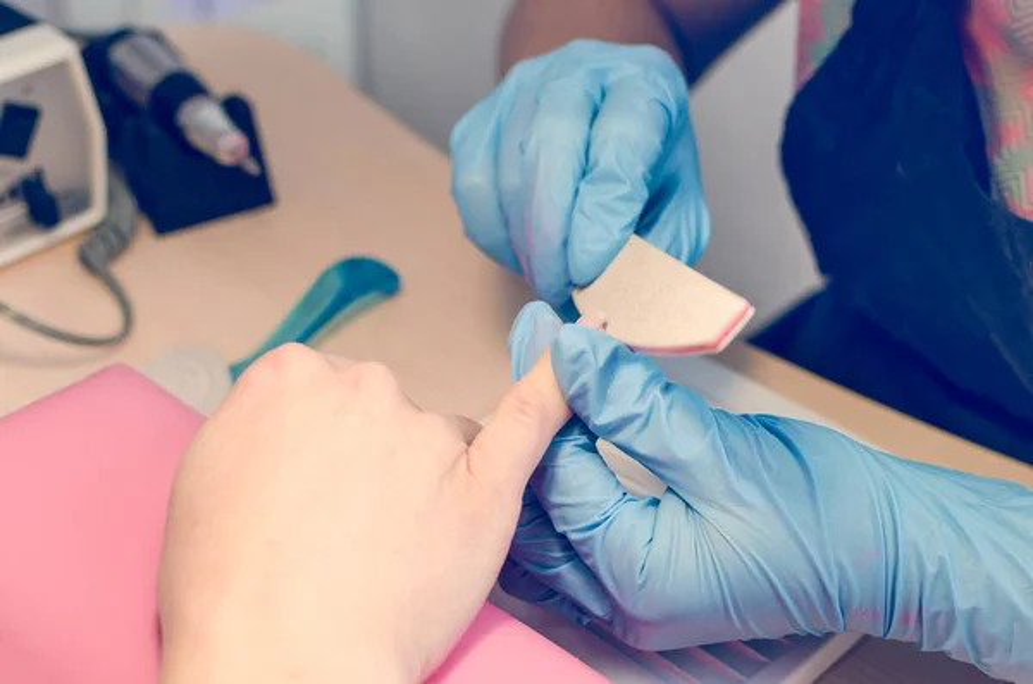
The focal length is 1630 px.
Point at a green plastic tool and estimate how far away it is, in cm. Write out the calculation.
Pixel: (329, 304)
Edges: (229, 371), (388, 266)
Size in the image = √((388 - 229)² + (371 - 266)²) = 191 px
Physical size ≈ 8.0 cm
Depth = focal length · physical size / size in the image = 1630 · 8.0 / 191 = 68.3 cm
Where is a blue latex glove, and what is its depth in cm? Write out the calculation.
Pixel: (579, 166)
Edges: (465, 228), (686, 104)
Size in the image = √((686 - 465)² + (228 - 104)²) = 253 px
Physical size ≈ 10.1 cm
Depth = focal length · physical size / size in the image = 1630 · 10.1 / 253 = 65.1 cm
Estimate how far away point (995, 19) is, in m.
0.64
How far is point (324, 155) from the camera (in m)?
0.79
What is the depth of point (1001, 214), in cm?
64.1
